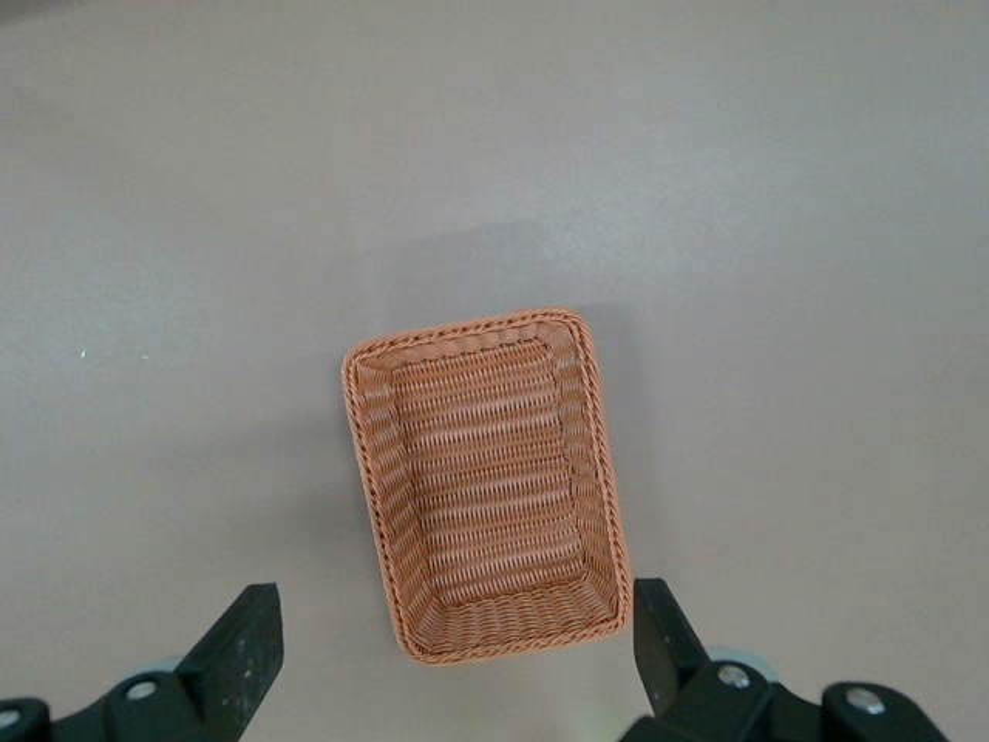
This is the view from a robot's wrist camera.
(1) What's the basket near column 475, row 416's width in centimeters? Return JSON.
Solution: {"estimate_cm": 23.8}
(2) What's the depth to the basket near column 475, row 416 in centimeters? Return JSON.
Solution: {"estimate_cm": 63.0}
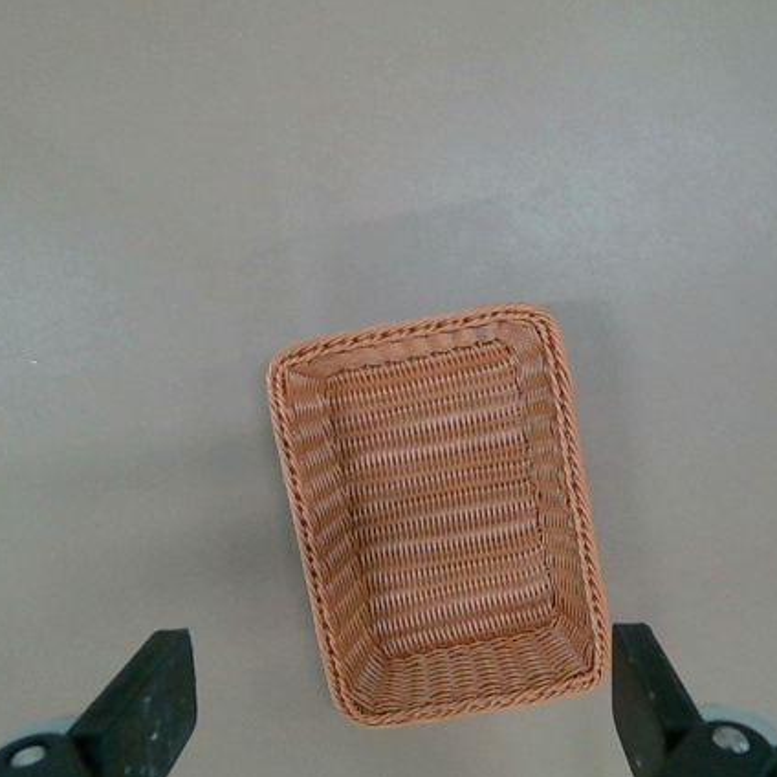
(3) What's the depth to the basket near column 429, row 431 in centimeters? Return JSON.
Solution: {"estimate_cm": 63.1}
